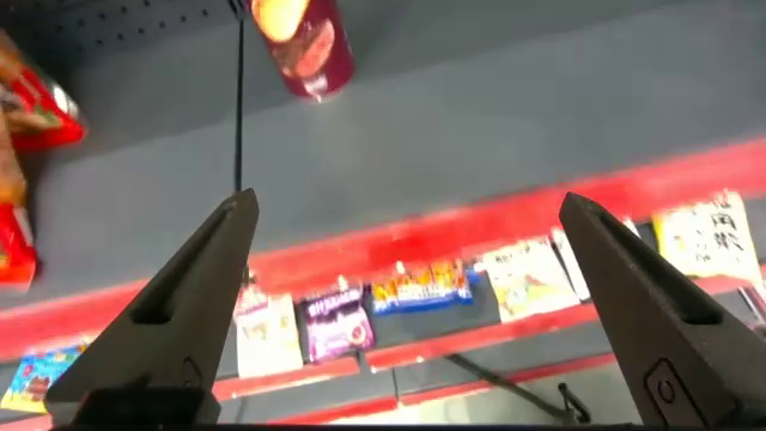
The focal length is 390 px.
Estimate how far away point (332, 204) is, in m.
0.282
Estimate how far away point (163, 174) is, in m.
0.330
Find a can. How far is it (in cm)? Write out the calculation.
Position in the image: (299, 23)
Edge pixels: (272, 56), (342, 24)
Size in pixels = √((342 − 272)² + (56 − 24)²) = 77 px
Actual size ≈ 6.0 cm
Distance = focal length × actual size / size in pixels = 390 × 6.0 / 77 = 30.4 cm
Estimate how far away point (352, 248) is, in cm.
27.7
